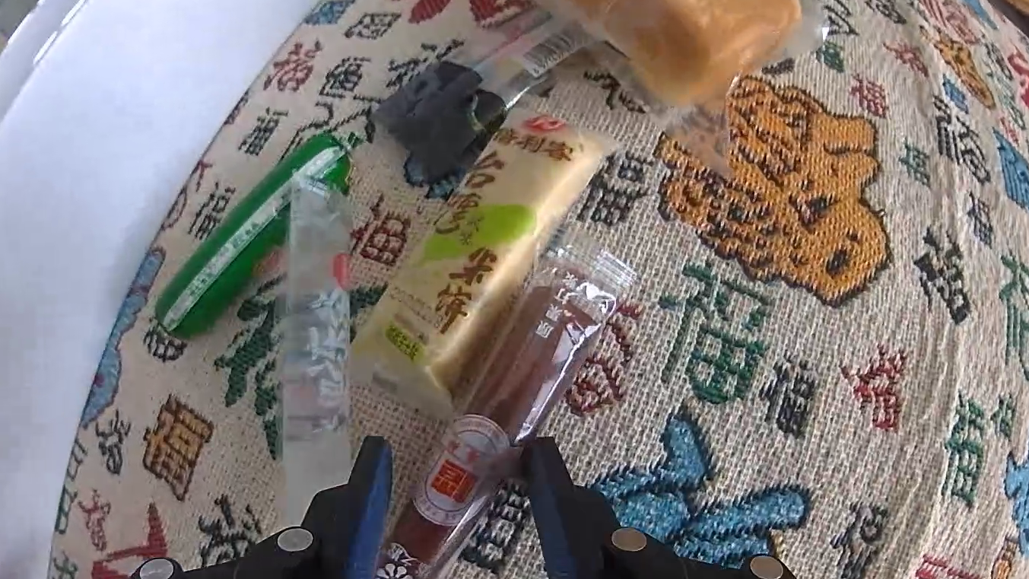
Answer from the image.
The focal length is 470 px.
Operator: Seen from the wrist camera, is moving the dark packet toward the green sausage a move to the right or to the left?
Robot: left
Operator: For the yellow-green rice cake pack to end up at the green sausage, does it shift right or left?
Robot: left
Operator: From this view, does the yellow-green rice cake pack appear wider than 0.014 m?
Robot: yes
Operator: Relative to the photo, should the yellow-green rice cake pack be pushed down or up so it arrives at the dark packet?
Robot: up
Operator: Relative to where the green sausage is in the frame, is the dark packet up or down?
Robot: up
